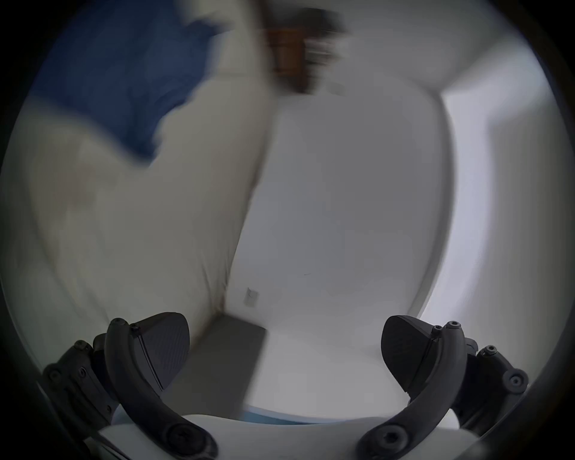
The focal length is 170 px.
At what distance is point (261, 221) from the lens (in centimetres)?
139.3

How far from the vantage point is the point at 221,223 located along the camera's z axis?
970 millimetres

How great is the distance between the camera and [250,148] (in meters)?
0.941

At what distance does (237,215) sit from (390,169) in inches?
54.62

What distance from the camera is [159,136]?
31.6cm

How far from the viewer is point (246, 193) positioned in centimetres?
119.2

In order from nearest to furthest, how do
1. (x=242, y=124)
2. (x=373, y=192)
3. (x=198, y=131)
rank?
1. (x=198, y=131)
2. (x=242, y=124)
3. (x=373, y=192)

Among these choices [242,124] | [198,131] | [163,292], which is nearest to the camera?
[198,131]

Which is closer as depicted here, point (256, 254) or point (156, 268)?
point (156, 268)

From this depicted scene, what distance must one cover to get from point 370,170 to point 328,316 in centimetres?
137.2

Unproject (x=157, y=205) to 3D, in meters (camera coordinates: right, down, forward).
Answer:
(-0.398, -0.078, 0.422)

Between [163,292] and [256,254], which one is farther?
[256,254]

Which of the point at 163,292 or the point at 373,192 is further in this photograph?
the point at 373,192

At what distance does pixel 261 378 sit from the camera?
0.891 m

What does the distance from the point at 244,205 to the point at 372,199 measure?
1064 mm

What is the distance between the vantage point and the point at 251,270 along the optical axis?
1426 mm

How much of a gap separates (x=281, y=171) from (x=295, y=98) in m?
0.783

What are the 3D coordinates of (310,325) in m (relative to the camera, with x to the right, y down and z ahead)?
(0.210, 0.891, 1.442)

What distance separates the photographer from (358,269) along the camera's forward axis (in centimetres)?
138.8

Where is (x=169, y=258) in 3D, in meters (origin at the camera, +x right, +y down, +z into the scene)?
(-0.470, 0.111, 0.569)

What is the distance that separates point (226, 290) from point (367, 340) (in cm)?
153.3

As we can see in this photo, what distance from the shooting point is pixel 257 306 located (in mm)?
1447

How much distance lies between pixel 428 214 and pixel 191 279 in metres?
2.050
